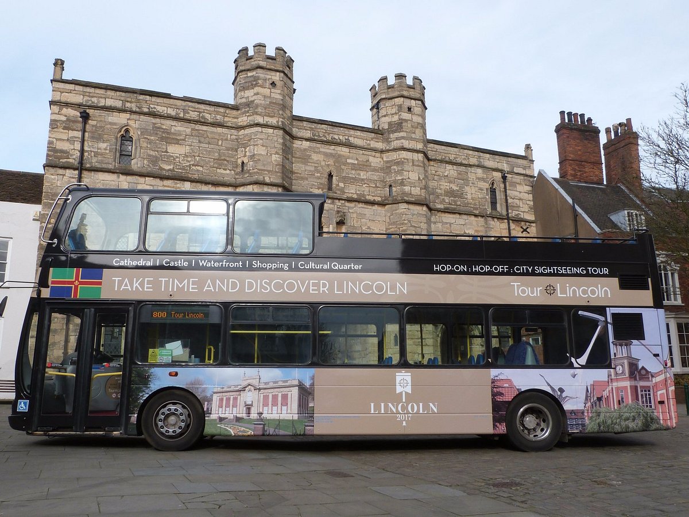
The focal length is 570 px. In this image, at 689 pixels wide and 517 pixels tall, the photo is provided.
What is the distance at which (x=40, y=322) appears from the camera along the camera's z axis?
29.0ft

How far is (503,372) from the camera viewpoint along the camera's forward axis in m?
9.18

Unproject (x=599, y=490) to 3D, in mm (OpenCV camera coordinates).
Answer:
(2745, 2498, 6180)

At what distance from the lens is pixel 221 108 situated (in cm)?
2264

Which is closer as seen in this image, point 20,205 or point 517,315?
point 517,315

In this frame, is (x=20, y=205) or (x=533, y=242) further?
(x=20, y=205)

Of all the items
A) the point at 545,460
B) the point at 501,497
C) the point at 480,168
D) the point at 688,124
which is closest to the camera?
the point at 501,497

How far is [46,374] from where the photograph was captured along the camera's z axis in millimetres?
8727

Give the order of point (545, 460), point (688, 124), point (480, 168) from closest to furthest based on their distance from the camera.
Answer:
point (545, 460) < point (688, 124) < point (480, 168)

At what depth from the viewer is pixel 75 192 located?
9.27 metres

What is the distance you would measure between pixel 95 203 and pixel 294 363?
4.09m

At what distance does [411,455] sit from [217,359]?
11.1ft

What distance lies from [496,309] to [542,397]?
1.58m

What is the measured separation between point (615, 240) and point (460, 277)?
2.69 m

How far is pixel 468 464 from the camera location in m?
7.98

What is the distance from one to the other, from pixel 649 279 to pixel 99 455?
9159 mm

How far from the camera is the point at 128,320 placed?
8.92 m

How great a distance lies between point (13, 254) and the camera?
20.5 meters

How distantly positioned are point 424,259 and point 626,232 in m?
15.6

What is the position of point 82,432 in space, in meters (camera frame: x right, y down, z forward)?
(-3.94, 2.62, 8.64)

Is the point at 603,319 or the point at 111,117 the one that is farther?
the point at 111,117

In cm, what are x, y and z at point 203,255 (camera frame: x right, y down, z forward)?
(-224, -4, 911)

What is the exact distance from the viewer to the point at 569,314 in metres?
9.45
